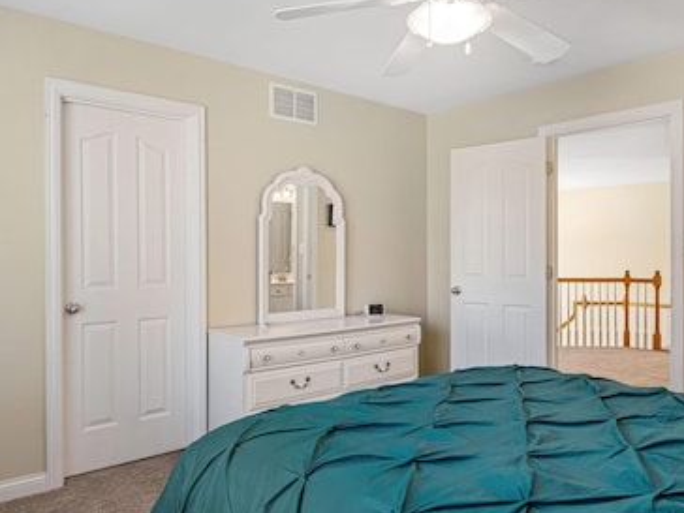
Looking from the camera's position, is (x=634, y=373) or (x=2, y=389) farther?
(x=634, y=373)

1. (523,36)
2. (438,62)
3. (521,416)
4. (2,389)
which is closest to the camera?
(521,416)

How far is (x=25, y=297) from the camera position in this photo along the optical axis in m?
2.92

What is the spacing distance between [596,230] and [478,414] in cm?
857

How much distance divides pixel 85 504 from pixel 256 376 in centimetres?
104

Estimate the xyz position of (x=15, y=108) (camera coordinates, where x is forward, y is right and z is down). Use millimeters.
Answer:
(2898, -1633, -744)

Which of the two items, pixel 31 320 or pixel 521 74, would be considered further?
pixel 521 74

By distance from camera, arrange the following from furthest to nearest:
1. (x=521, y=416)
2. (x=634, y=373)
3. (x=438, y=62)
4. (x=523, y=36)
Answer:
(x=634, y=373)
(x=438, y=62)
(x=523, y=36)
(x=521, y=416)

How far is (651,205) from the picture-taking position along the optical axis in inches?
349

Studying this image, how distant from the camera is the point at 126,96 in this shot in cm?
328

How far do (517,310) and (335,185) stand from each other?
163 centimetres

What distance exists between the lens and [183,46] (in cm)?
342

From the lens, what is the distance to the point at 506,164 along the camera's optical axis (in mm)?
4290

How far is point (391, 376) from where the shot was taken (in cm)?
398

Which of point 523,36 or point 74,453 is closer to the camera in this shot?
point 523,36

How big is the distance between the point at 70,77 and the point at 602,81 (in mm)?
3248

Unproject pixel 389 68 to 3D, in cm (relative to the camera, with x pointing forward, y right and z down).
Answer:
(269, 23, -88)

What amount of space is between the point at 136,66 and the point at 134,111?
0.26 m

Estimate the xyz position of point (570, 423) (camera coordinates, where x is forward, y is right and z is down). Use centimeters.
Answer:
(170, 68, 49)

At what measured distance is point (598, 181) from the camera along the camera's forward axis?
8844 mm

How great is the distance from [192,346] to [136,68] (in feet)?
5.50

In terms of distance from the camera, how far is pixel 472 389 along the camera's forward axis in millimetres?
2114

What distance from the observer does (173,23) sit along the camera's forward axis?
3.09 meters
